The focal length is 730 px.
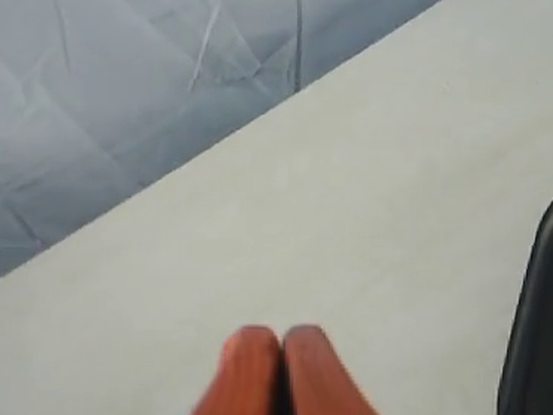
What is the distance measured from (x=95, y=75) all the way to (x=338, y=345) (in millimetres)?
317

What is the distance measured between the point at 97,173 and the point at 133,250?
0.425ft

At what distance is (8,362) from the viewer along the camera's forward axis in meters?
0.545

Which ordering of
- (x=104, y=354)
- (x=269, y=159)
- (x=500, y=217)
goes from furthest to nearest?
1. (x=269, y=159)
2. (x=104, y=354)
3. (x=500, y=217)

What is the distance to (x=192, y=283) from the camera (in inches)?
20.21

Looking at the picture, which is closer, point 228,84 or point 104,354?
point 104,354

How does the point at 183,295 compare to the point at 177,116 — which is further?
the point at 177,116

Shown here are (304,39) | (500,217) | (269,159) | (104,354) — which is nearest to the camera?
(500,217)

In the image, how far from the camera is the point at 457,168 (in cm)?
47.4

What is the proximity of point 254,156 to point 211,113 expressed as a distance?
0.109m

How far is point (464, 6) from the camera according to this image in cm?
57.7

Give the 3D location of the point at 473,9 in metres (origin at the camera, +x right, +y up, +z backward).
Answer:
(0.153, 0.154, -0.570)

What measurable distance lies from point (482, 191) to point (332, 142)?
0.425ft

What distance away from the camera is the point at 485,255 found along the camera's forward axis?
423 millimetres

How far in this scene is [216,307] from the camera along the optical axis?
1.605 ft

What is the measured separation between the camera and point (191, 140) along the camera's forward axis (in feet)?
2.212

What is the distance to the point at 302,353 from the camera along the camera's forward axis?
4.13 inches

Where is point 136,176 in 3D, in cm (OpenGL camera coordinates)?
(-13.1, 2.9, -68.1)

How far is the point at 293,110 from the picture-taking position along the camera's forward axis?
1.930 feet

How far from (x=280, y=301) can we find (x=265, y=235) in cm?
6.0

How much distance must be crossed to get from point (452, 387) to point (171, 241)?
0.249 meters

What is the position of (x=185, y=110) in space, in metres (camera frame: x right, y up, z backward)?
(-0.082, 0.086, -0.651)
